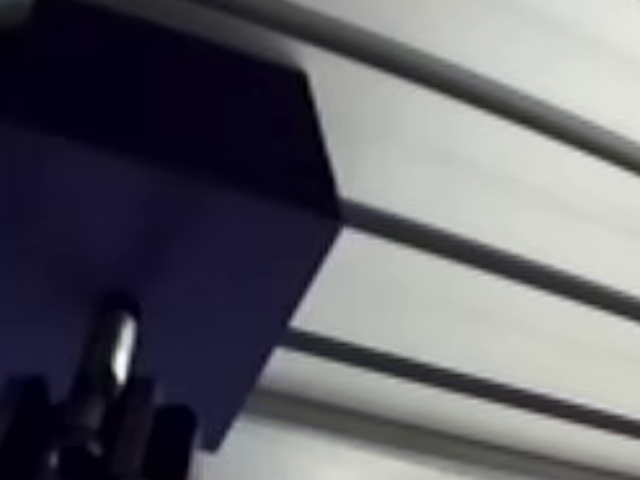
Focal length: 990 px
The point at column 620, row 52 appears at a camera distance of 11 inches.
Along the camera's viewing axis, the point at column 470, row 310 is 13 inches out.
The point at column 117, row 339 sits 8 inches from the camera.
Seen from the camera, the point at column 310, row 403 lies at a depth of 13 inches.
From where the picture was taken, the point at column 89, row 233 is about 8 inches away.
